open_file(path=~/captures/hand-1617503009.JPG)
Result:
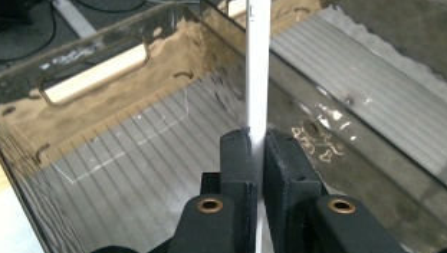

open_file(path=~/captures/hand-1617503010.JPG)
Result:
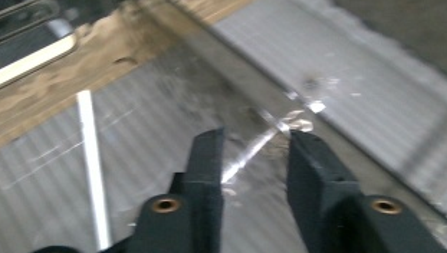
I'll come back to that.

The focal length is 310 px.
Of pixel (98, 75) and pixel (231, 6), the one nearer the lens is pixel (98, 75).
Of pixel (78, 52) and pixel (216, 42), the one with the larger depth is pixel (78, 52).
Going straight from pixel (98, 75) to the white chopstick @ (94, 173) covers 8.6 centimetres.
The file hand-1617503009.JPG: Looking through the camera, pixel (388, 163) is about 17.5 centimetres away.
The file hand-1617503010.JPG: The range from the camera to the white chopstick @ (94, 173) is 21.1 centimetres.
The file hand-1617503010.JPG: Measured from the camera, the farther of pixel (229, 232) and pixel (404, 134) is pixel (404, 134).
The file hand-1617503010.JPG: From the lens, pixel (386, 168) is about 13.6 centimetres away.
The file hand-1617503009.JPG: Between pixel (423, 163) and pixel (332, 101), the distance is 12.5 centimetres.
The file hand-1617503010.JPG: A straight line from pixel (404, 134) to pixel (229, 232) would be 15.4 centimetres long.
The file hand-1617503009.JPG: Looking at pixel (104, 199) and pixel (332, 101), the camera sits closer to pixel (332, 101).
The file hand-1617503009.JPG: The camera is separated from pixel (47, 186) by 23.0 centimetres.
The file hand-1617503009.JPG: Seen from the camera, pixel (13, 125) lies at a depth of 22.2 centimetres.
